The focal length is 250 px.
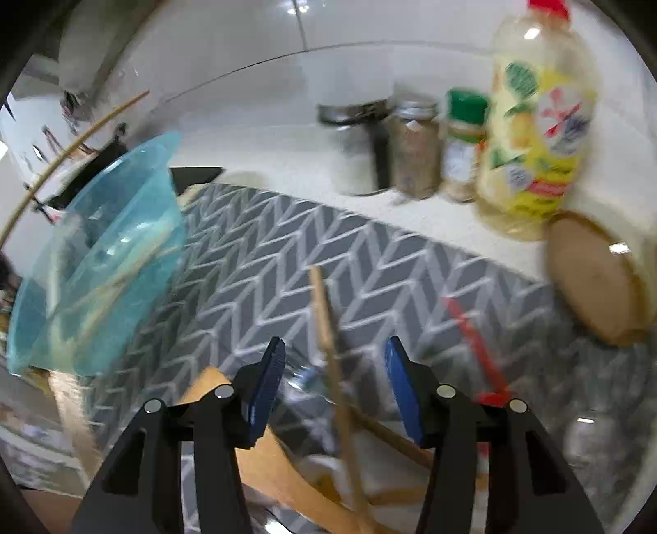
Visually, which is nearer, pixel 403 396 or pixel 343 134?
pixel 403 396

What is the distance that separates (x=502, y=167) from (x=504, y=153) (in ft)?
0.042

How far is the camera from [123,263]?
0.153 m

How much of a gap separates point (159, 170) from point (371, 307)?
204 mm

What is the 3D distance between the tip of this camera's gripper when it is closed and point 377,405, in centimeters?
4.9

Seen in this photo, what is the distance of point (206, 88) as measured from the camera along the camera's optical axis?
12.85 inches

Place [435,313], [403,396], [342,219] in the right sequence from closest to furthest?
[403,396] < [435,313] < [342,219]

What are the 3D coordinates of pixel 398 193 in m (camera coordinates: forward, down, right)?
(0.253, -0.092, 0.068)

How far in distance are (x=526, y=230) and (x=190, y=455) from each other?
13.18 inches

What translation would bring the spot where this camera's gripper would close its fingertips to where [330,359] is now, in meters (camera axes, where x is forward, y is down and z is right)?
(0.027, 0.015, -0.004)

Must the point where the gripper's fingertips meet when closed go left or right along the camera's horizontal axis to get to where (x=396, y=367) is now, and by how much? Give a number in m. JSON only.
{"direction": "right", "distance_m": 0.025}

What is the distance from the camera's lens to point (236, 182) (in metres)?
0.324

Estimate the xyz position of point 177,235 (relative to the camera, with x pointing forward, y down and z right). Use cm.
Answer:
(22.1, -4.5, -16.3)

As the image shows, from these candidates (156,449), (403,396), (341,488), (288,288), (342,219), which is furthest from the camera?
(342,219)

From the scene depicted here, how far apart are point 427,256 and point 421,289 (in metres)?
0.032

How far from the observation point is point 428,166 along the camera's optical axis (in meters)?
0.212

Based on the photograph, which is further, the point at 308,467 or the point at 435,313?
the point at 435,313

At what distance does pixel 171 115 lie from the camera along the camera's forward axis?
16.91 inches

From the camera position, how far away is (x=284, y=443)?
0.131 metres

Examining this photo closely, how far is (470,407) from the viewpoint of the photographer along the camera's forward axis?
66 mm

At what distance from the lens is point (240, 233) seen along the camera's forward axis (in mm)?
248

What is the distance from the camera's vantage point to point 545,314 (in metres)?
0.145

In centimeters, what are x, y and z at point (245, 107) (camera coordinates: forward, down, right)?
(33.7, -29.5, -15.3)

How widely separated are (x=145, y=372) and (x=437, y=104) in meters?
0.355

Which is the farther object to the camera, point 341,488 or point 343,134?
point 343,134

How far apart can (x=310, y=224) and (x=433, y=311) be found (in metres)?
0.137

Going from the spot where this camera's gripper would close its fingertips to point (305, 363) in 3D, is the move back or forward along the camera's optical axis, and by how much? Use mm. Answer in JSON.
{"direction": "forward", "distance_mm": 33}
